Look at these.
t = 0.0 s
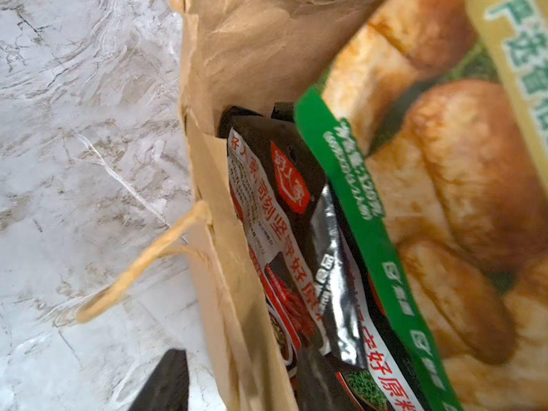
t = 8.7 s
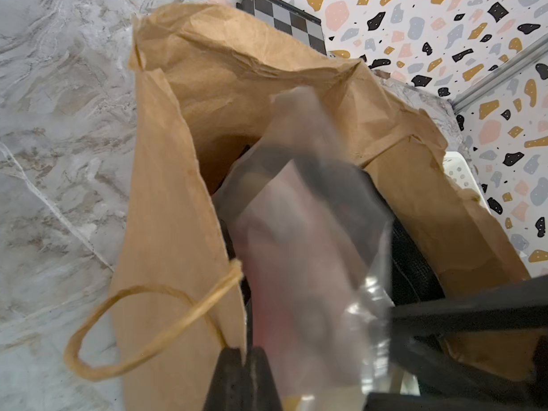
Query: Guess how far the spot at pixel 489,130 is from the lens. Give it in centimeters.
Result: about 85.9 cm
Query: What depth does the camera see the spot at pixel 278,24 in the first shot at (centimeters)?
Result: about 14.6 cm
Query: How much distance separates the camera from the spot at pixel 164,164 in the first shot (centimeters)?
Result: about 36.5 cm
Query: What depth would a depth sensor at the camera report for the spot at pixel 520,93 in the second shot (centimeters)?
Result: about 80.7 cm
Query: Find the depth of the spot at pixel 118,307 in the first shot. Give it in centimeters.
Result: about 30.6 cm
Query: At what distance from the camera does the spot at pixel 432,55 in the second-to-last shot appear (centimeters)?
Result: about 8.3 cm
